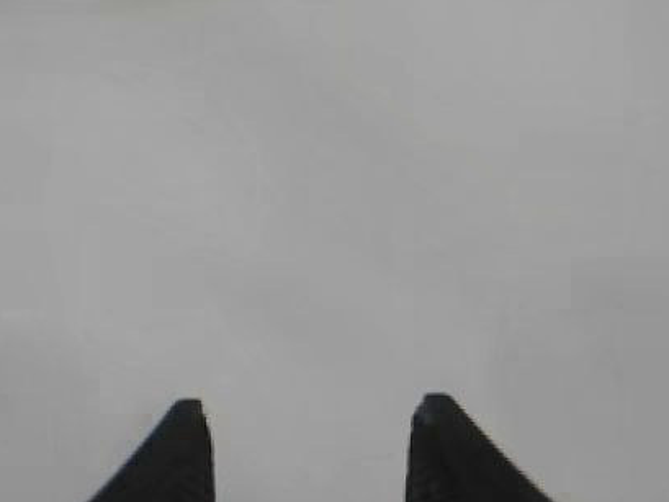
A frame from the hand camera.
(1) Looking at this photo, what's the depth of the point at (x=218, y=476) (cm)? Reply in plain English.
Solution: Relative to the camera, the point at (x=218, y=476) sits at a depth of 33.8 cm.
(2) In this picture, how far from the camera is the point at (x=71, y=112) (cm)? Reply in plain English.
Solution: Looking through the camera, the point at (x=71, y=112) is about 32.9 cm away.
(3) From where this photo was taken, how far away is the point at (x=470, y=362) (cm)? Reply in plain English.
Solution: In camera coordinates, the point at (x=470, y=362) has a depth of 33.6 cm.
(4) Report the depth value at the point at (x=398, y=102). Give it in cm. Reply in plain English.
Solution: The point at (x=398, y=102) sits 33.0 cm from the camera.
(5) In this picture, how far from the camera is the point at (x=596, y=28) (cm)? Reply in plain English.
Solution: The point at (x=596, y=28) sits 32.8 cm from the camera.
(6) Is distance camera to the point at (x=609, y=424) smaller than 20 cm?
Solution: No.
